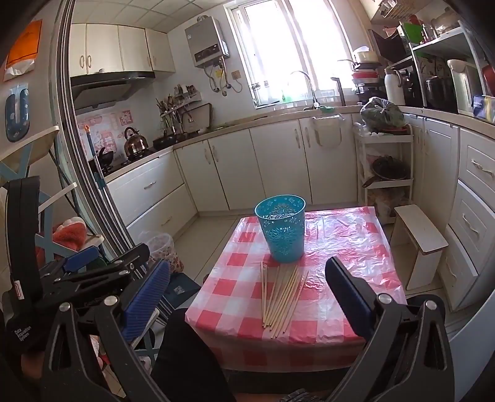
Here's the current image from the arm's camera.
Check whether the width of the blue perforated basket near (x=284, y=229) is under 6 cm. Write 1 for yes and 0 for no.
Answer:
0
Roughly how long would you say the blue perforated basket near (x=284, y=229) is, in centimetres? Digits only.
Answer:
19.2
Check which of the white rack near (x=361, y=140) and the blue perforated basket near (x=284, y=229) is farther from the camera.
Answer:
white rack
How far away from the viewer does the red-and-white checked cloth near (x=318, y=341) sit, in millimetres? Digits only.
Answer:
281
